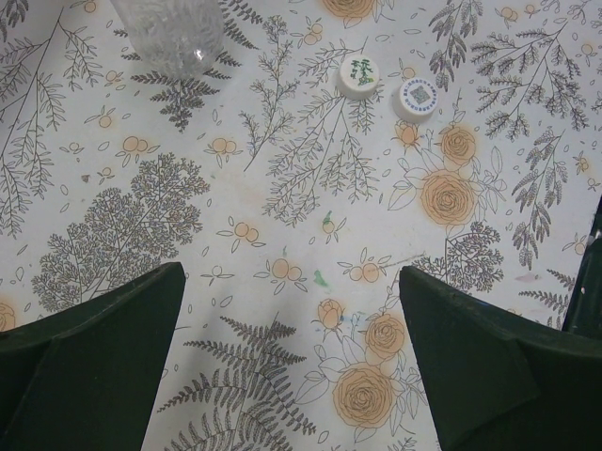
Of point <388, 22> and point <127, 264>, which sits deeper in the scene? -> point <388, 22>
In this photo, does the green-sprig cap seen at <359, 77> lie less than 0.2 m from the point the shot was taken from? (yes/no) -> no
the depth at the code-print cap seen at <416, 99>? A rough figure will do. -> roughly 0.26 m
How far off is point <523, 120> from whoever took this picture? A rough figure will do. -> roughly 0.27 m
